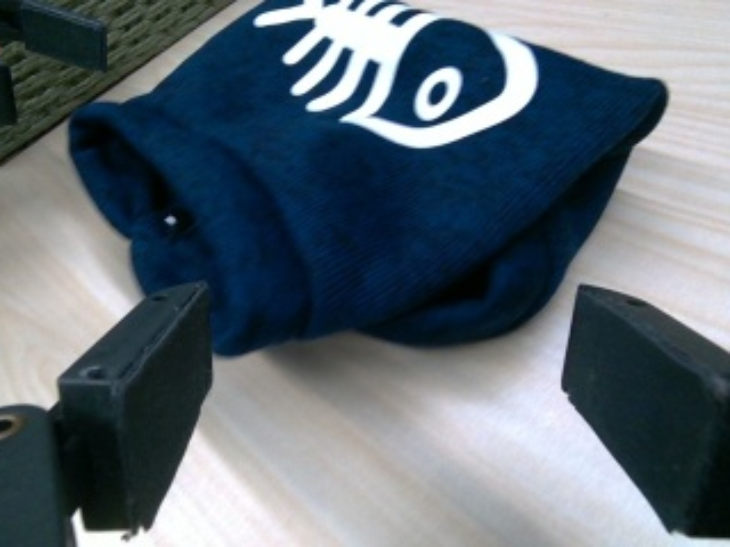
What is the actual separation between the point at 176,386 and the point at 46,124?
0.34 metres

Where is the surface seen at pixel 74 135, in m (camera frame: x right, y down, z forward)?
(-0.129, -0.061, 0.213)

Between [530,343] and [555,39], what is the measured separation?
0.18m

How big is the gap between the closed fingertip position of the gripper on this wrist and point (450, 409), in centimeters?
6.9

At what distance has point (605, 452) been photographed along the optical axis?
0.483 ft

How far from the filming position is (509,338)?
0.573 ft

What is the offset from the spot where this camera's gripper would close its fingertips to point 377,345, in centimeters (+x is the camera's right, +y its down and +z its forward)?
(0.2, 2.0, 7.1)

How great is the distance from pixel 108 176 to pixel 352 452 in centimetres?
15.3

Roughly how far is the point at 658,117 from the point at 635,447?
0.12 m

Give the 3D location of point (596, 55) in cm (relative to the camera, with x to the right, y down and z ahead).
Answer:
(11.6, -10.9, 25.3)

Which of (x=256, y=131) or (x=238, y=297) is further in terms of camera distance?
(x=256, y=131)

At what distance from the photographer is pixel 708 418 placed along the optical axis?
6.6 cm

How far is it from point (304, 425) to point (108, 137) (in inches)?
6.02

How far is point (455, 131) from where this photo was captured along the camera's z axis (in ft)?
0.57

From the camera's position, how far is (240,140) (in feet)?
0.61

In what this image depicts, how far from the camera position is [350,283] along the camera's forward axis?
0.15 m

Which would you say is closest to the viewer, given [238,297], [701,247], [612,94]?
[238,297]

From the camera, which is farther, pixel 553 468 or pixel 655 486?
pixel 553 468

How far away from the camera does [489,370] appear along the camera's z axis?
16.9cm

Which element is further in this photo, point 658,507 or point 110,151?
point 110,151

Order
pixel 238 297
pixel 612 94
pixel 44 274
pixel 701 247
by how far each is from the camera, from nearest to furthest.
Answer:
1. pixel 238 297
2. pixel 612 94
3. pixel 701 247
4. pixel 44 274

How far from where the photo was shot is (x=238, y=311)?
134 mm

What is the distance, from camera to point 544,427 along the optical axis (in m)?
0.15

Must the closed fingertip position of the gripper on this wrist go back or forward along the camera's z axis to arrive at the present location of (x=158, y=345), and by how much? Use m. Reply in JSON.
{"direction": "back", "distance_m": 0.042}

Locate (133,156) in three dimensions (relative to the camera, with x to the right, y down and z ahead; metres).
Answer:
(-0.101, -0.051, 0.211)

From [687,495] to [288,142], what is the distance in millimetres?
149

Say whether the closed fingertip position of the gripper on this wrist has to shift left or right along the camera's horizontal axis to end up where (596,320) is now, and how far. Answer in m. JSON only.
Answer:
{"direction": "right", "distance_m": 0.037}
